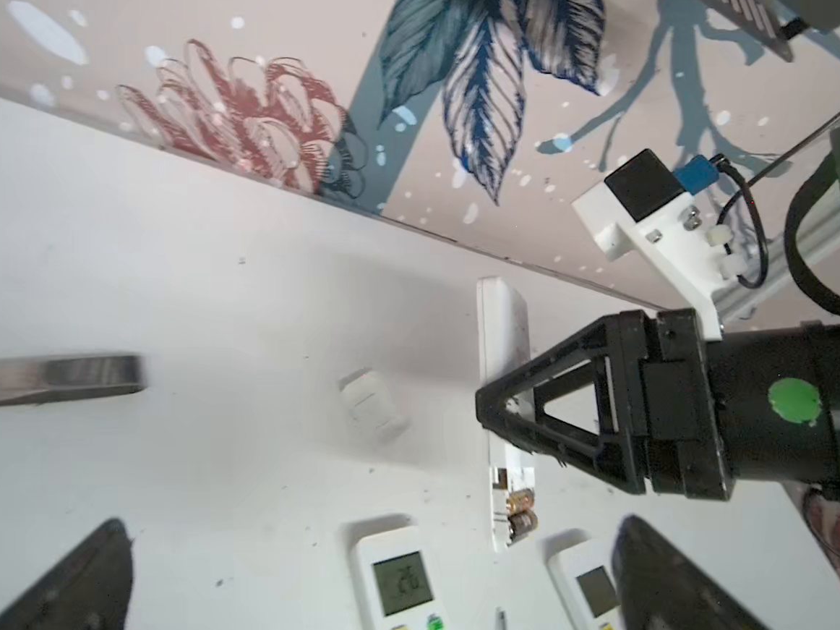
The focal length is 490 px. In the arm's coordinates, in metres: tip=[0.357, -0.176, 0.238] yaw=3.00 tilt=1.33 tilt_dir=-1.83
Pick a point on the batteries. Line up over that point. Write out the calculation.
Batteries: pixel (525, 518)
Spot straight below the gripper: below the image
Error right in the image ≈ 0.135 m
Error up in the image ≈ 0.062 m
Image right, in the arm's axes = (cos(yaw), sin(yaw)) = (cos(3.00), sin(3.00)) = (-0.990, 0.141)
Image up, in the arm's axes = (-sin(yaw), cos(yaw)) = (-0.141, -0.990)
Move = error right × image right + error up × image up = 0.135 × (-0.990, 0.141) + 0.062 × (-0.141, -0.990) = (-0.142, -0.042) m
Goal = tip + move = (0.357, -0.176) + (-0.142, -0.042) = (0.215, -0.218) m
Length of the move = √((-0.142)² + (-0.042)²) = 0.148 m
Already lined up (within 0.02 m)? 0.148 ≥ 0.02, so no
